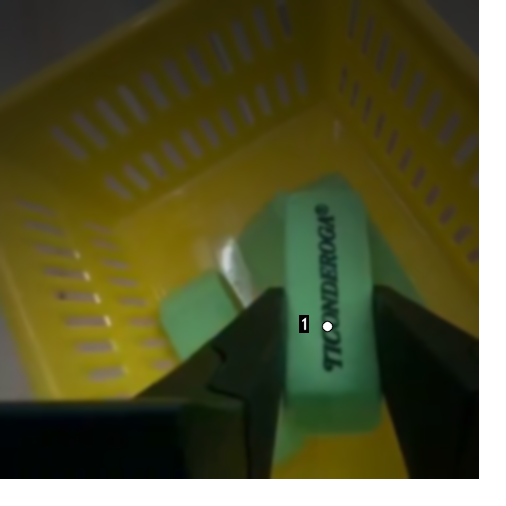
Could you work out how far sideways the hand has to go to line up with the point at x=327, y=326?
0.3 cm to the left
